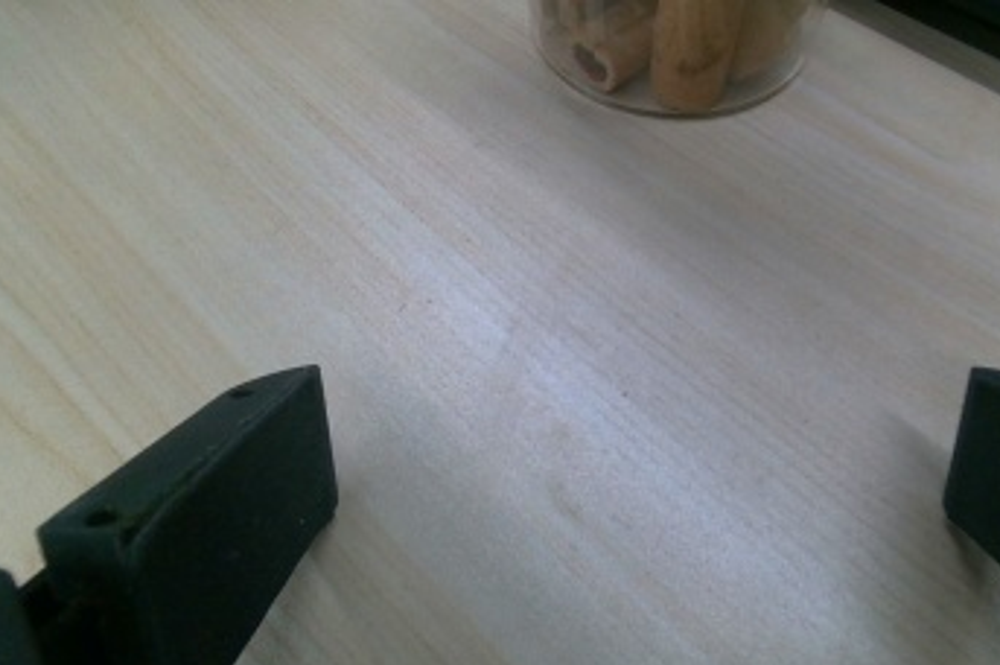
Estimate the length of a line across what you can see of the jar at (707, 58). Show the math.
Actual span: about 5.5 cm
Opposite edges: (546, 58), (803, 58)
Span in pixels = 803 - 546 = 257 px
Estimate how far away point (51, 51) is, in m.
0.143
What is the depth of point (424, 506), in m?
0.096
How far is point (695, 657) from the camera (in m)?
0.087
